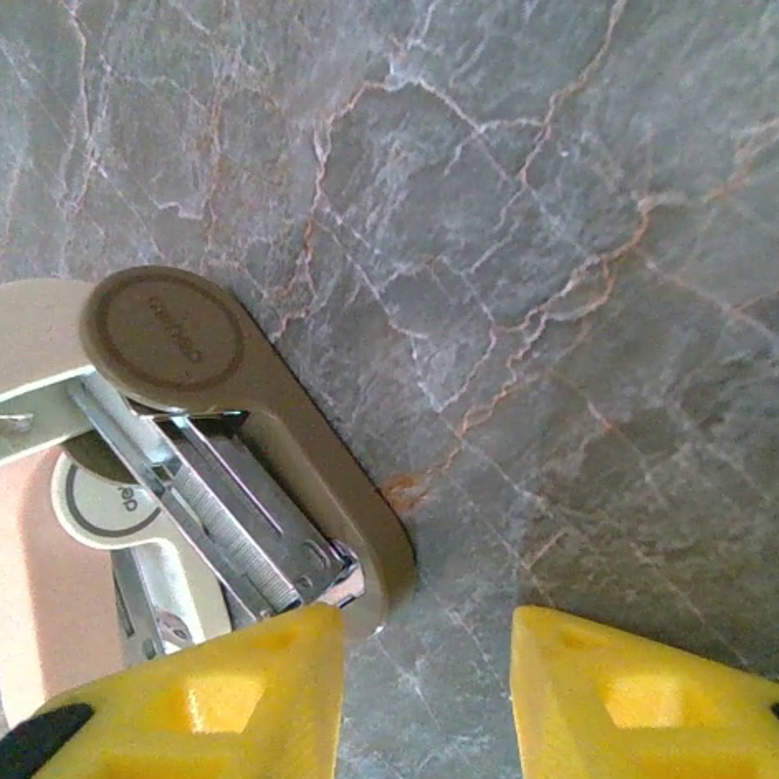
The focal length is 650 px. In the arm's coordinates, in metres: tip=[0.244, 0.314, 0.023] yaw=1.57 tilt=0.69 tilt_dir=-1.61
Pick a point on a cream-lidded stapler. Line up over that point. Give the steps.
Cream-lidded stapler: pixel (128, 397)
Where the gripper would land: (457, 608)
Error right in the image ≈ -0.046 m
Error up in the image ≈ 0.030 m
Image right, in the arm's axes = (cos(yaw), sin(yaw)) = (cos(1.57), sin(1.57)) = (0.001, 1.000)
Image up, in the arm's axes = (-sin(yaw), cos(yaw)) = (-1.000, 0.001)
Move = error right × image right + error up × image up = -0.046 × (0.001, 1.000) + 0.030 × (-1.000, 0.001) = (-0.030, -0.046) m
Goal = tip + move = (0.244, 0.314) + (-0.030, -0.046) = (0.214, 0.268) m
Distance to move = √((-0.030)² + (-0.046)²) = 0.055 m
Lined up already (within 0.02 m)? 0.055 ≥ 0.02, so no
